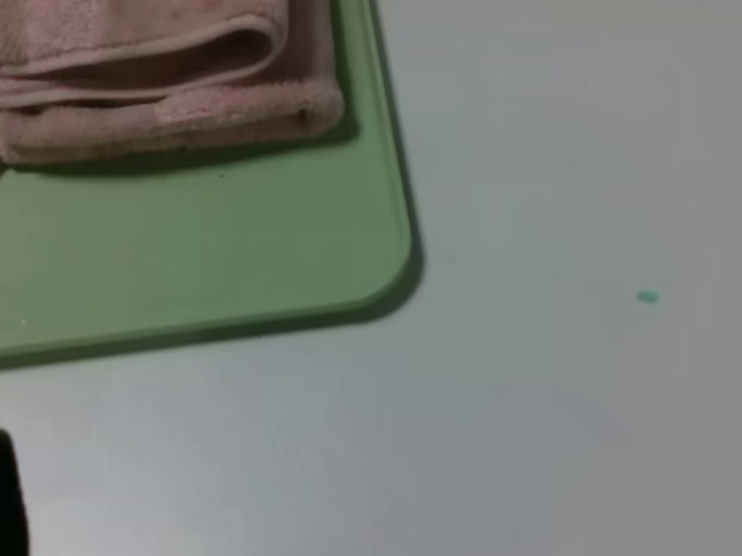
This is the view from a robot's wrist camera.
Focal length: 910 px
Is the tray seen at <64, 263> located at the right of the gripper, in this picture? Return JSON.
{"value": false}
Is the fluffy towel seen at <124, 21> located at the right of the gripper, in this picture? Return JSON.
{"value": false}
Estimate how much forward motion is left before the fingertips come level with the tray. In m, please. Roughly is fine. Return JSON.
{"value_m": 0.29}
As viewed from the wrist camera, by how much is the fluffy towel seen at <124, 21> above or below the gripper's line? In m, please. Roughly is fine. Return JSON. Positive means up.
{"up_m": 0.01}
